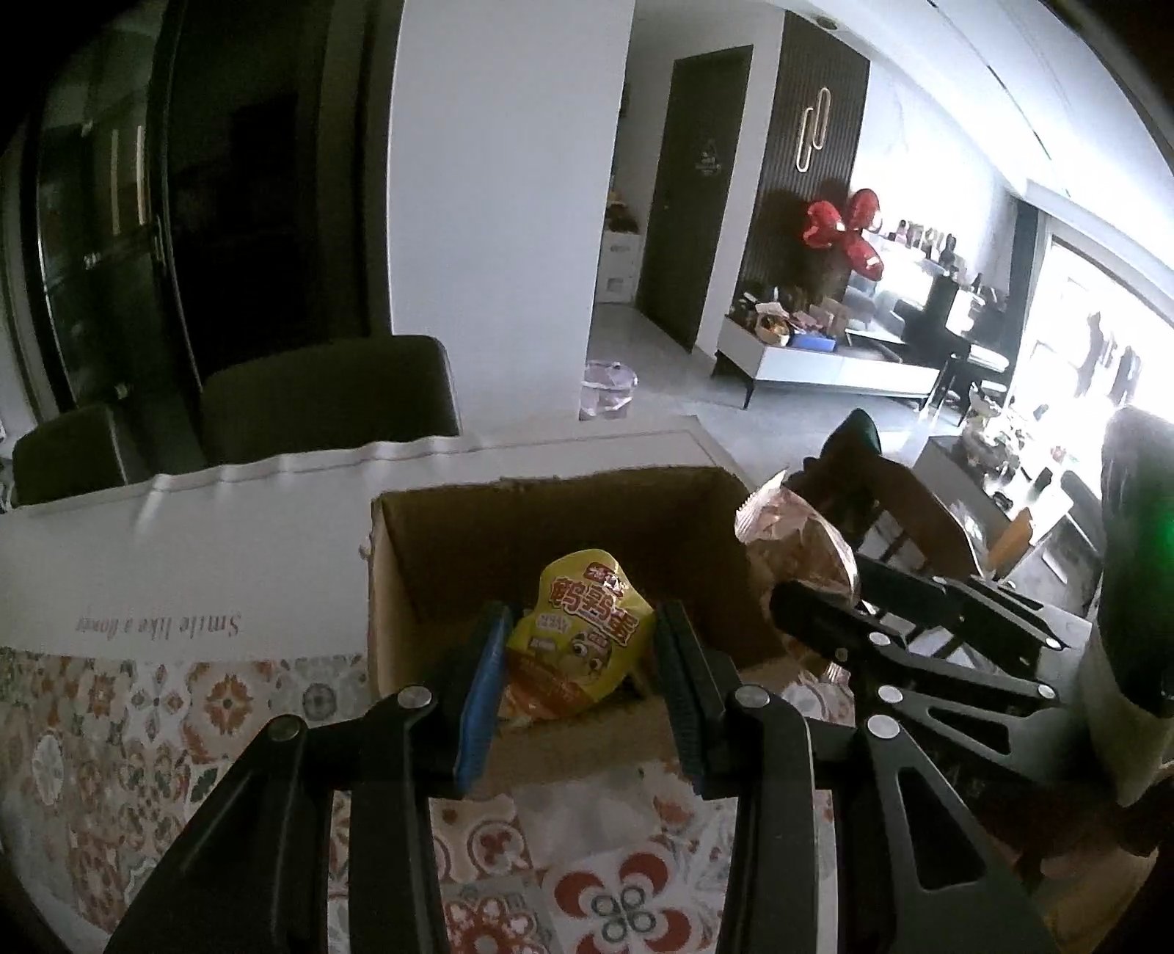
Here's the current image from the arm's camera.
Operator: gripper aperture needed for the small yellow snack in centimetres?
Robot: 3.2 centimeters
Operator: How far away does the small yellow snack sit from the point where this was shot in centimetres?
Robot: 11.3 centimeters
